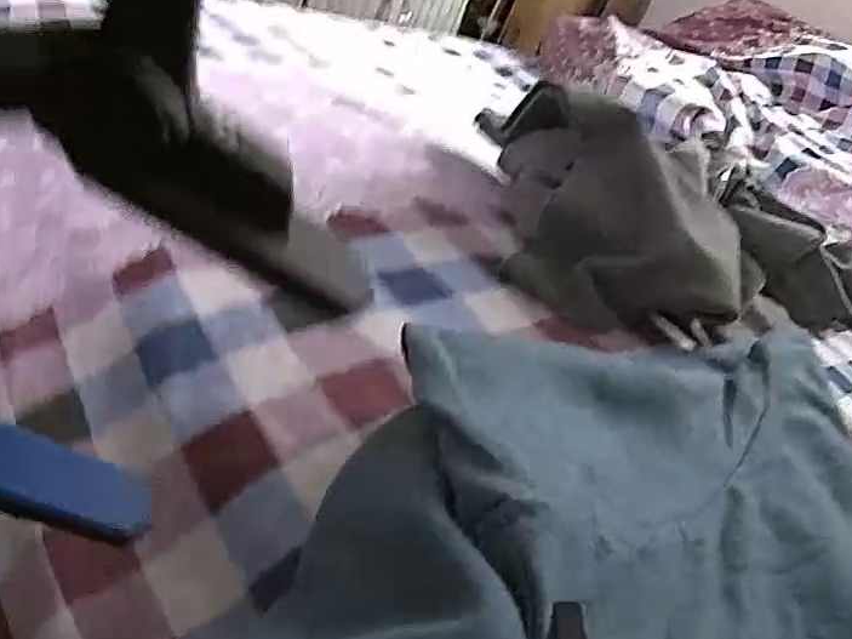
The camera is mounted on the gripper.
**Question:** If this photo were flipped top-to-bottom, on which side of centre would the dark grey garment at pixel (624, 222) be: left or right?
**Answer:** Right

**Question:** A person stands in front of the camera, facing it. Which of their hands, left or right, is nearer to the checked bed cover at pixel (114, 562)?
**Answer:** Right

